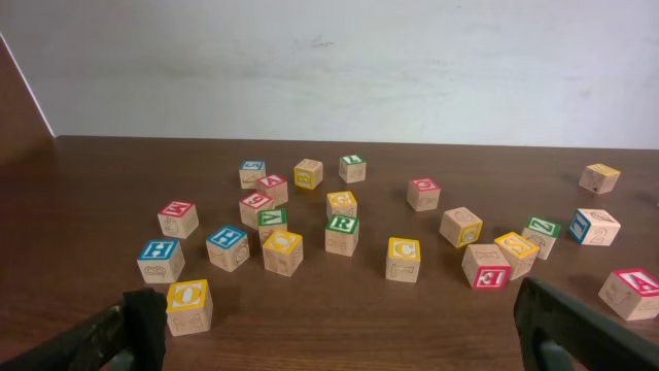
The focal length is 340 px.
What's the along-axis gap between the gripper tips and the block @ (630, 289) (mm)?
approximately 147 mm
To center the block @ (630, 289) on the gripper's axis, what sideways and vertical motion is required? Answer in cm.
right: 25.9 cm; down: 13.2 cm
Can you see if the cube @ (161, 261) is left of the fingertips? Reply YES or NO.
YES
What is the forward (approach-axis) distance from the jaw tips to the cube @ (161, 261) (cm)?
approximately 17.4 cm
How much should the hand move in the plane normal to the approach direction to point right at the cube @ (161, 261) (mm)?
left: 155 mm; down: 125 mm
